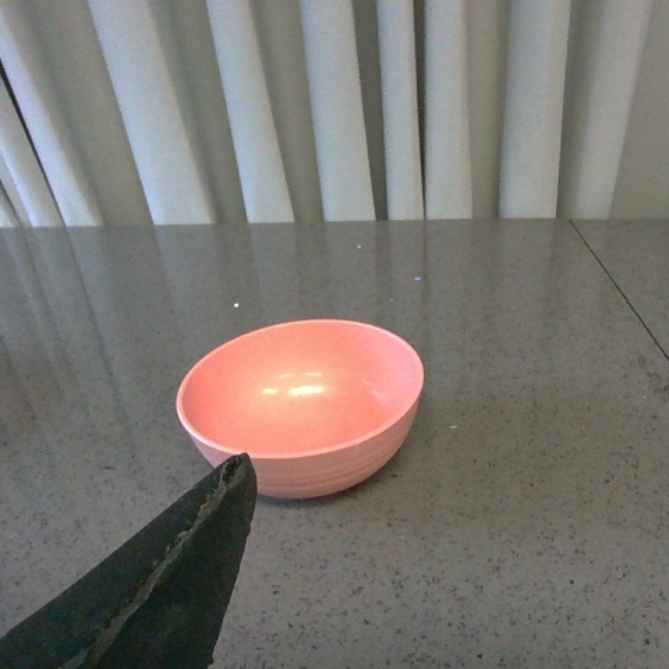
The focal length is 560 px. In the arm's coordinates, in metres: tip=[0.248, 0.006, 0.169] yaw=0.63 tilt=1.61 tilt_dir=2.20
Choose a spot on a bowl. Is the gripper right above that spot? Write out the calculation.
Bowl: pixel (315, 397)
Going straight down, the gripper lands: below the image
Gap right in the image: about -0.082 m
Gap up in the image: about 0.237 m
Image right, in the arm's axes = (cos(yaw), sin(yaw)) = (cos(0.63), sin(0.63)) = (0.808, 0.589)
Image up, in the arm's axes = (-sin(yaw), cos(yaw)) = (-0.589, 0.808)
Move = gap right * image right + gap up * image up = -0.082 * (0.808, 0.589) + 0.237 * (-0.589, 0.808) = (-0.206, 0.143) m
New position = tip + move = (0.248, 0.006) + (-0.206, 0.143) = (0.042, 0.149) m
Distance to move = sqrt((-0.206)^2 + 0.143^2) = 0.251 m
Lined up (within 0.02 m)? 0.251 >= 0.02, so no
